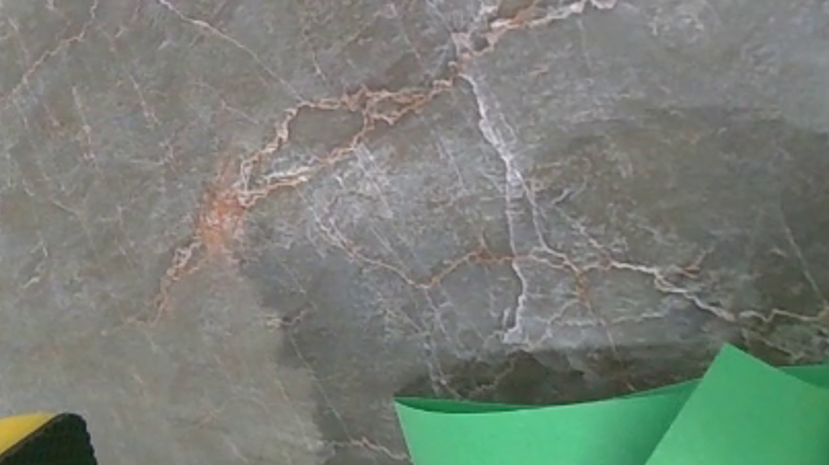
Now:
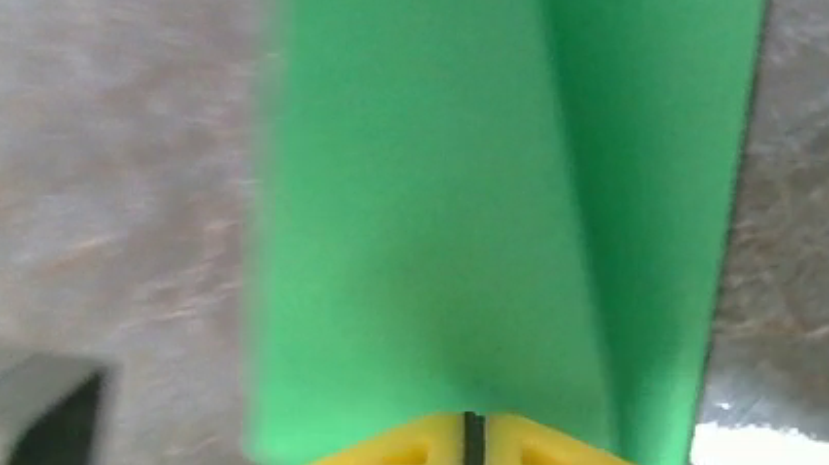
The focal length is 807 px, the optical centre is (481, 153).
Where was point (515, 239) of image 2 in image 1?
out of view
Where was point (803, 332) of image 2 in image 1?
out of view
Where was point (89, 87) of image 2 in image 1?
[153, 408]
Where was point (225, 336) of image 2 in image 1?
out of view
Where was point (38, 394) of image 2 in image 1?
out of view
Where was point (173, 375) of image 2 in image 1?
out of view
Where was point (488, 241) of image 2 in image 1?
out of view
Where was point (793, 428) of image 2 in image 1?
out of view
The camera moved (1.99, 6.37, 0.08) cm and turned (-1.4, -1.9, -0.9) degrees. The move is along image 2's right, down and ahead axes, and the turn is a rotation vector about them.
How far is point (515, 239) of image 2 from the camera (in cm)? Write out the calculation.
Same point in image 1: out of view, so can't triangulate
Depth ≈ 8.8 cm
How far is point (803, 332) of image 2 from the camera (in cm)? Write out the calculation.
Same point in image 1: out of view, so can't triangulate
Depth ≈ 9.7 cm
